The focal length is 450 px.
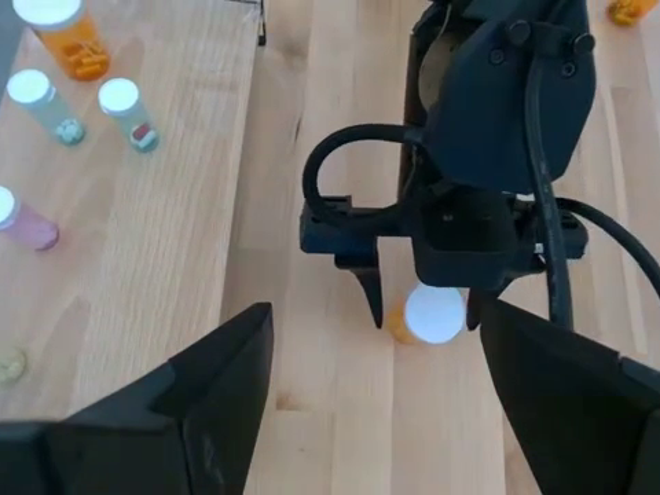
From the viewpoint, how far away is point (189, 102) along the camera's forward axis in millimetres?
378

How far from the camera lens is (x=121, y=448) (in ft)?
0.145

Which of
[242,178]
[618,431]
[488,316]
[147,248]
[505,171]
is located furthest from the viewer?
[242,178]

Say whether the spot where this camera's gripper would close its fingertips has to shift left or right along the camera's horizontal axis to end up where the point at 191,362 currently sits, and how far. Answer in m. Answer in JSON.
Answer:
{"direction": "left", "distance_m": 0.036}

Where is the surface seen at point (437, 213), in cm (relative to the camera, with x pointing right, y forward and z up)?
(5.5, 22.5, 1.7)

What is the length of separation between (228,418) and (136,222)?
0.304 meters

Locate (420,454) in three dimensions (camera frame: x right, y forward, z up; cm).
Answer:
(7.2, 35.5, -16.6)

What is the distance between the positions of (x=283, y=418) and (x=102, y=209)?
0.708 feet

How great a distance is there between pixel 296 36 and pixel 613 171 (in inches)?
14.00

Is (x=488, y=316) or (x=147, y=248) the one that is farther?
(x=147, y=248)

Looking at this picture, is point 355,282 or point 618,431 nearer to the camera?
point 618,431

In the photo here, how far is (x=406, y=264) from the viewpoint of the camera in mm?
399

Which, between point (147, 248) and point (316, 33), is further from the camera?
point (316, 33)

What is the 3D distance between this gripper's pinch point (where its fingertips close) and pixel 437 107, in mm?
98

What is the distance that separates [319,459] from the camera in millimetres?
348

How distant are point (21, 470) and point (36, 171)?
0.383m

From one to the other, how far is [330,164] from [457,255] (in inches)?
9.13

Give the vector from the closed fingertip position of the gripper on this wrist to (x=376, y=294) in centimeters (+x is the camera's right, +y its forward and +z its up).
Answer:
(1.9, 20.6, -1.6)

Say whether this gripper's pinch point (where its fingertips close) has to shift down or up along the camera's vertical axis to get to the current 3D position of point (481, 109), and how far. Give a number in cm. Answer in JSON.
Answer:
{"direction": "up", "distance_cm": 7.0}

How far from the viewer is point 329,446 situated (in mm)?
351

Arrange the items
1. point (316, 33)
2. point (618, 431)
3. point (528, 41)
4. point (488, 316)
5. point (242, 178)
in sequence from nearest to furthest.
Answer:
point (618, 431), point (488, 316), point (528, 41), point (242, 178), point (316, 33)

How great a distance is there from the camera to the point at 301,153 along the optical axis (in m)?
0.423

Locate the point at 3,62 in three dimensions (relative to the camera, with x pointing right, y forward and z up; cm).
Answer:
(-95.8, 130.9, 54.3)

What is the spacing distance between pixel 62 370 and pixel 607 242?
474 mm

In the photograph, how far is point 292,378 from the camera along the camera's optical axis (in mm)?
364

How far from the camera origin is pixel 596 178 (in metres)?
0.440

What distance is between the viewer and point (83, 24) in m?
0.329
